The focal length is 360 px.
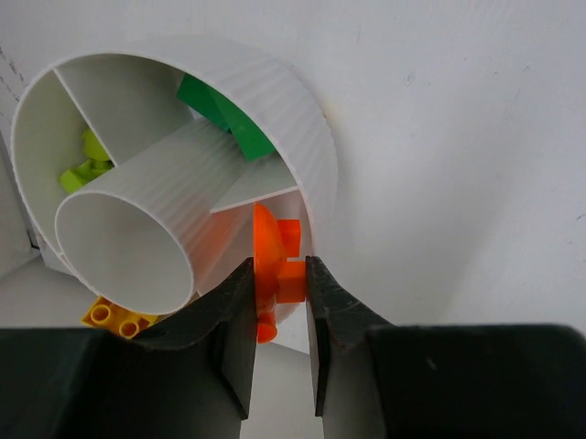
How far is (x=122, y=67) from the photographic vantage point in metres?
0.162

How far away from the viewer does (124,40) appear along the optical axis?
0.218 m

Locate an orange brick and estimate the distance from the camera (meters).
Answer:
[274,261], 0.130 meters

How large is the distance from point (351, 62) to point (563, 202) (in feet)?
0.470

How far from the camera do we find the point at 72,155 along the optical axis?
0.188 m

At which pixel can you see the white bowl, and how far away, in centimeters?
(311, 147), 15.7 centimeters

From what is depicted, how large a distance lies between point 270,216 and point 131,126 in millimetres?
92

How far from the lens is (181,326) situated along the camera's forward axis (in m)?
0.077

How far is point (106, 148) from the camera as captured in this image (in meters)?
0.161

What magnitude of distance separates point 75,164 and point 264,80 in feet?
0.378

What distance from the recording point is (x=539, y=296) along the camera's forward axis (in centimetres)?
23.5

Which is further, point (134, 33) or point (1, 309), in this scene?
point (1, 309)

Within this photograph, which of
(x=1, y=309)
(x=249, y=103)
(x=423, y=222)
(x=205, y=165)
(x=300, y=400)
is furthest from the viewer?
(x=1, y=309)

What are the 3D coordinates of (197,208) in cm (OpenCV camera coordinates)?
(-4.0, -0.6, 14.5)

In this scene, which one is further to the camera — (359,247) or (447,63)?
(359,247)

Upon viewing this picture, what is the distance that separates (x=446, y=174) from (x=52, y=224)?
0.715ft

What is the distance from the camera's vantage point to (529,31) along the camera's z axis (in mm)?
165

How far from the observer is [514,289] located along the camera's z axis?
0.780 ft

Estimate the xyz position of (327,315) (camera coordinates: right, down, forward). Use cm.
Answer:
(0.7, 2.1, 8.4)
